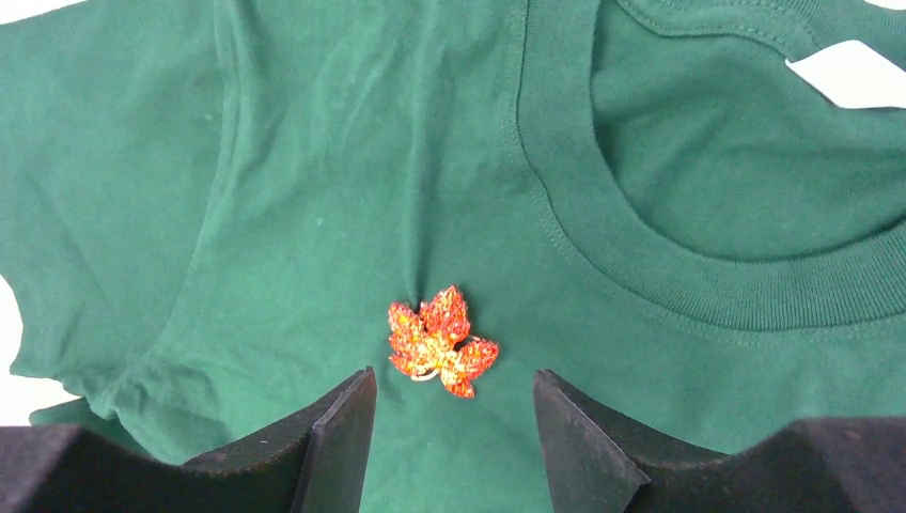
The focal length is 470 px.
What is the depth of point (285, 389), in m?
0.21
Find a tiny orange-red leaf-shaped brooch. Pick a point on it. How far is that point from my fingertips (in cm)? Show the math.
Where the fingertips would meet: pixel (453, 377), depth ~ 14.6 cm
Tiny orange-red leaf-shaped brooch: pixel (428, 333), depth ~ 18.0 cm
Ahead = object depth - fingertip depth = 18.0 - 14.6 = 3.4 cm
Right of the fingertips ~ -1.0 cm
Down from the fingertips ~ -0.8 cm
Straight-line distance = sqrt(ahead**2 + right**2 + down**2) = sqrt(3.4**2 + (-1.0)**2 + (-0.8)**2) = 3.6 cm
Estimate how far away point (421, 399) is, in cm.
19.3
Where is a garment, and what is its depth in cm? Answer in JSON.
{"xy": [287, 162], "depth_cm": 19.8}
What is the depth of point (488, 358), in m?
0.17
